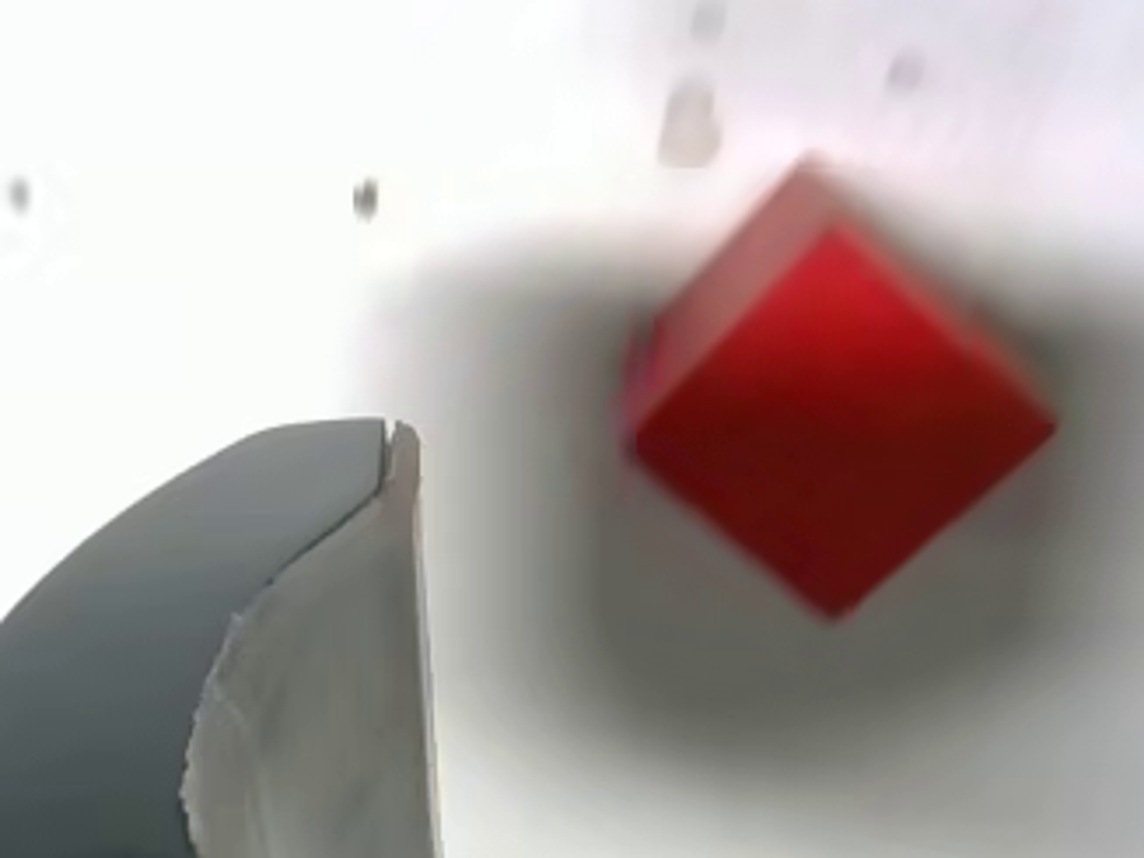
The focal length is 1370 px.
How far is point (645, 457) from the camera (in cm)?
18.1
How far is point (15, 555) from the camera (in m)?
0.254
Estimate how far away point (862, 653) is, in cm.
23.3
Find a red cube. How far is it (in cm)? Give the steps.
Position in the image: (813, 400)
Edge pixels: (710, 518), (933, 291)
Span in pixels = √((933 − 710)² + (518 − 291)²) = 318 px
Real span ≈ 3.9 cm
Depth = focal length × real span / span in pixels = 1370 × 3.9 / 318 = 16.8 cm
